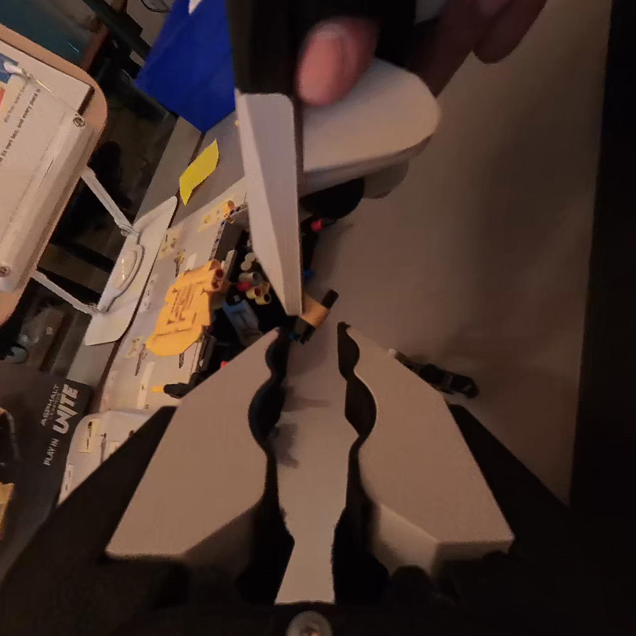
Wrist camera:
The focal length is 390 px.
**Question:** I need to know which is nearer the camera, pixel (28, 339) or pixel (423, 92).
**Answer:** pixel (423, 92)

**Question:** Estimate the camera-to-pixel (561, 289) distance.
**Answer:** ~6.4 in

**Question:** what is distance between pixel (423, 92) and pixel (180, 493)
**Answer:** ~5.0 in

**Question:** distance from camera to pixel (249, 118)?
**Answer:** ~4.5 in

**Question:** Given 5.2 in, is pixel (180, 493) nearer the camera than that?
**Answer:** yes

